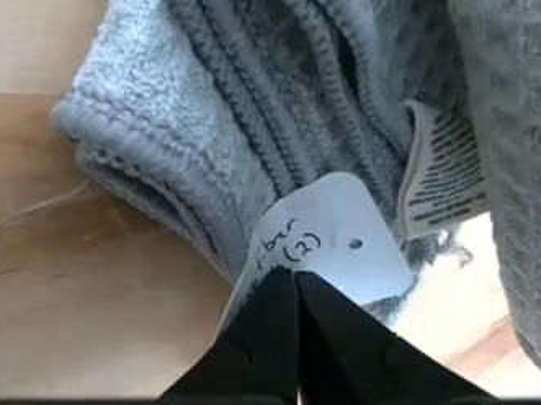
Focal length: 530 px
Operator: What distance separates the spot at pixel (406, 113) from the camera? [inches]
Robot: I'd estimate 4.2 in.
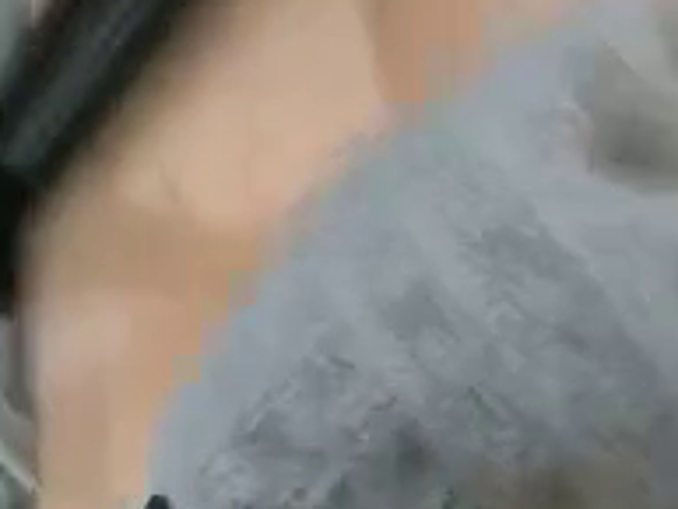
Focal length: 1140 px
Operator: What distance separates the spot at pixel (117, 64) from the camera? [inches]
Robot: I'd estimate 15.1 in.
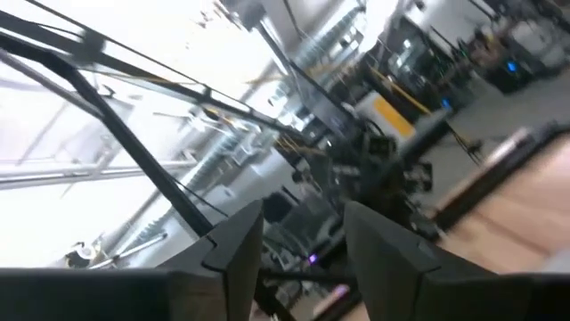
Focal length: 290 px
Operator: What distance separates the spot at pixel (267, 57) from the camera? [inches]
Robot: I'd estimate 128.4 in.
